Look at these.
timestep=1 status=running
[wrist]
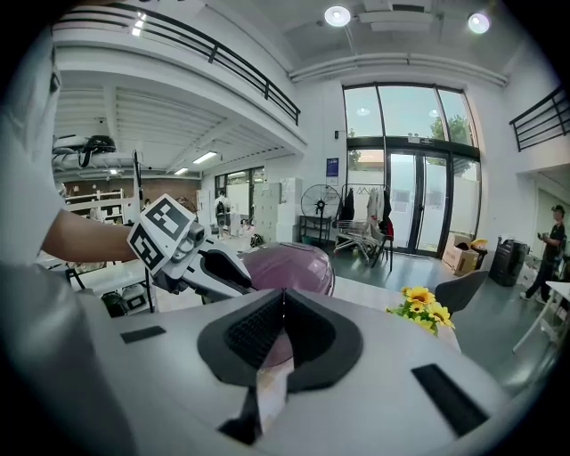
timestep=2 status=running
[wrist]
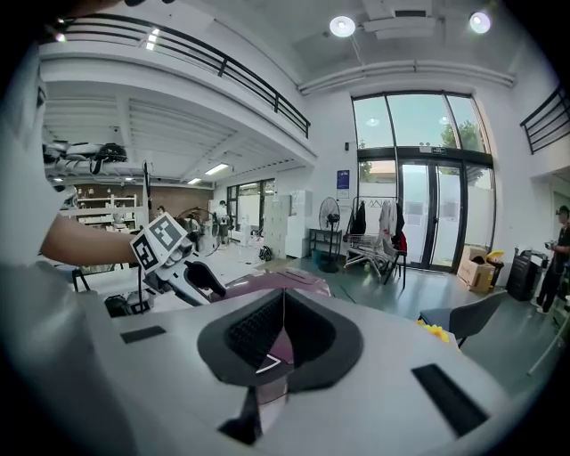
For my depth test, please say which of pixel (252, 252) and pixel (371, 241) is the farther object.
pixel (252, 252)
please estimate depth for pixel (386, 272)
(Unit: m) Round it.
2.2
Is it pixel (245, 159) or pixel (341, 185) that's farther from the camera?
pixel (245, 159)
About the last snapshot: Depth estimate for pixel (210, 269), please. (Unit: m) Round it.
0.3
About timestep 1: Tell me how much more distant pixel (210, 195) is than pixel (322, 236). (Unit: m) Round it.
1.9
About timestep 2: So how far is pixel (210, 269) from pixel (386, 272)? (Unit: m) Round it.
3.1
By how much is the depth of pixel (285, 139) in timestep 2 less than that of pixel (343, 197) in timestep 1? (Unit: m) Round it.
0.6
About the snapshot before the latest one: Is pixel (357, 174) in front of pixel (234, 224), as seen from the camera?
Yes
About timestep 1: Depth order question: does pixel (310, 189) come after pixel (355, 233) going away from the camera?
Yes
